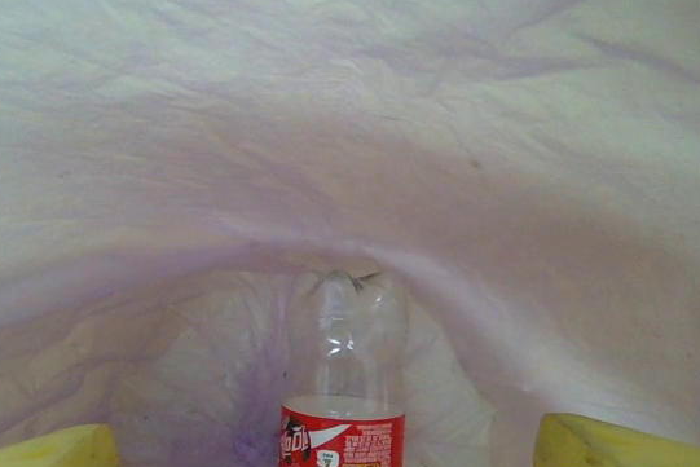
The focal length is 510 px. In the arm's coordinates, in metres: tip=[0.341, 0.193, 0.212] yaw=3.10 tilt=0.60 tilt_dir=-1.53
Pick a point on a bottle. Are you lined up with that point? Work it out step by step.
Bottle: pixel (342, 426)
Spot straight below the gripper: (343, 374)
Error right in the picture ≈ -0.001 m
Error up in the picture ≈ -0.021 m
Picture right, in the arm's axes = (cos(yaw), sin(yaw)) = (cos(3.10), sin(3.10)) = (-0.999, 0.042)
Picture up, in the arm's axes = (-sin(yaw), cos(yaw)) = (-0.042, -0.999)
Move = error right * picture right + error up * picture up = -0.001 * (-0.999, 0.042) + (-0.021) * (-0.042, -0.999) = (0.002, 0.021) m
New position = tip + move = (0.341, 0.193) + (0.002, 0.021) = (0.343, 0.214) m
Length of the move = sqrt(0.002^2 + 0.021^2) = 0.021 m
Lined up (within 0.02 m)? 0.021 >= 0.02, so no
